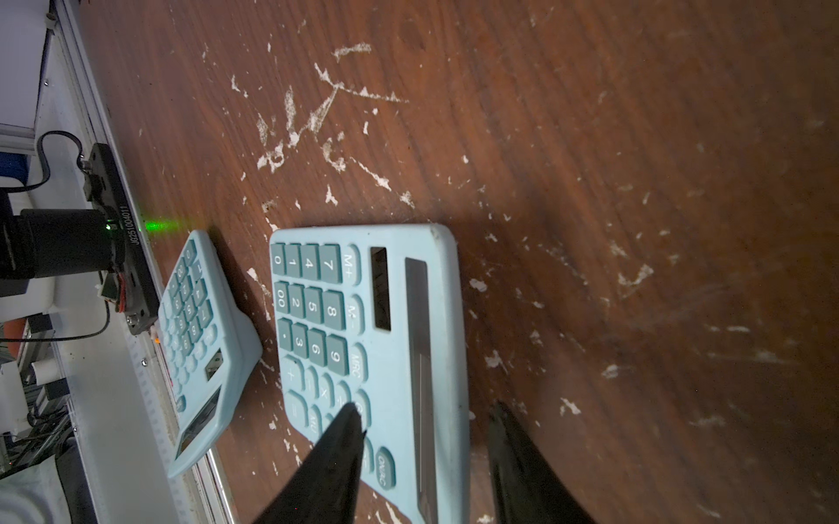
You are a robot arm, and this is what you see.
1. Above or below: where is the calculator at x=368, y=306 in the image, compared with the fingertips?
above
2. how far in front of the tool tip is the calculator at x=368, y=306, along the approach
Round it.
0.04 metres
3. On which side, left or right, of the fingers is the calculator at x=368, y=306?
left
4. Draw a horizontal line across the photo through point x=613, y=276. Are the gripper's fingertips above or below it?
below
